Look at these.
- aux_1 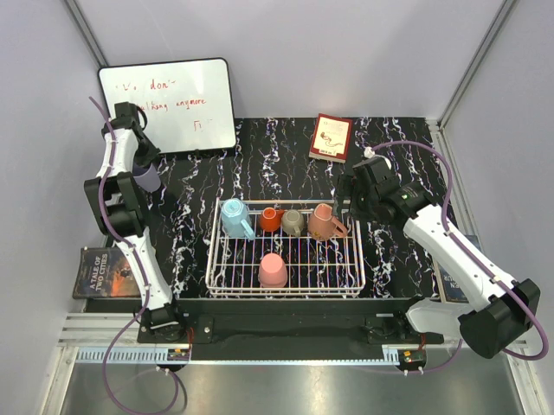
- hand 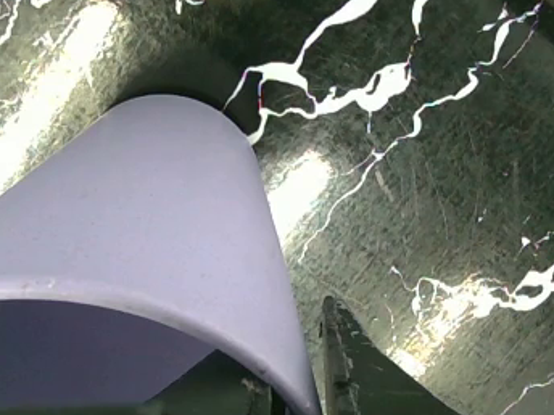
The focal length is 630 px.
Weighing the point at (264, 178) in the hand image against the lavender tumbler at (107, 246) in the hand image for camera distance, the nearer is the lavender tumbler at (107, 246) in the hand image.
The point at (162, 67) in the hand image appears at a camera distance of 204 mm.
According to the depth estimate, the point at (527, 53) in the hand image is 211 mm from the camera.
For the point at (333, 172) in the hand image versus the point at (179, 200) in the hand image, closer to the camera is the point at (179, 200) in the hand image.
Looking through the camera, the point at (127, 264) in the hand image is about 90 mm away.
